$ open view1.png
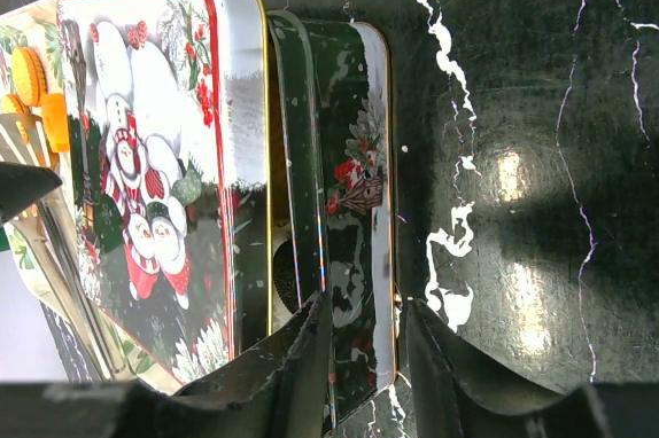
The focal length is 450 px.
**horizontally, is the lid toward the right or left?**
left

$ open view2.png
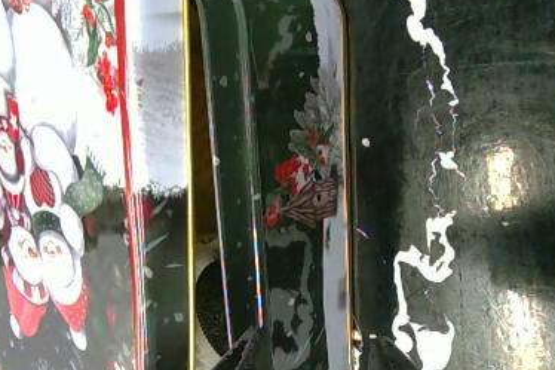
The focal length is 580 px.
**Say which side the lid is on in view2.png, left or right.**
left

